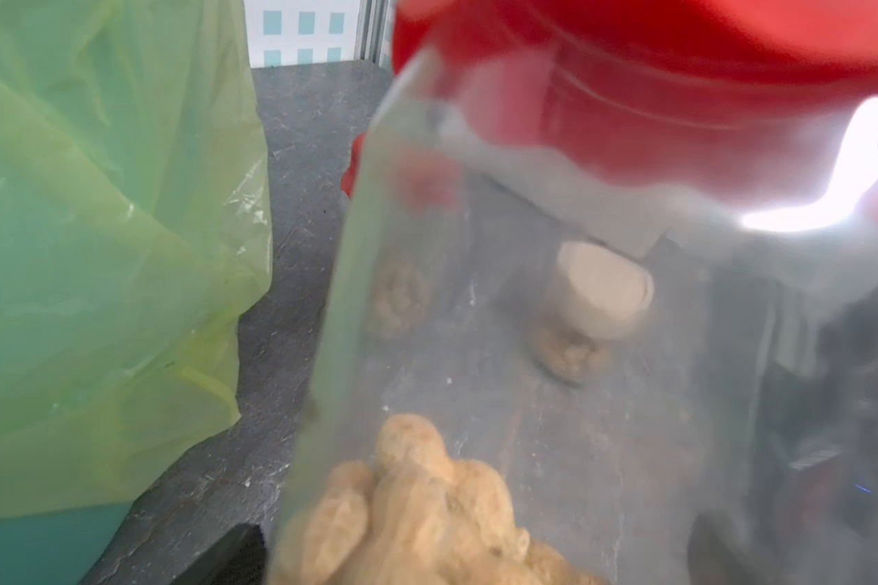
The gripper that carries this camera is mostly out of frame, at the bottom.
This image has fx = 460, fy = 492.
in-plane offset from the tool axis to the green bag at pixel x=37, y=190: left 81 mm and up 65 mm
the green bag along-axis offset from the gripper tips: 22 mm
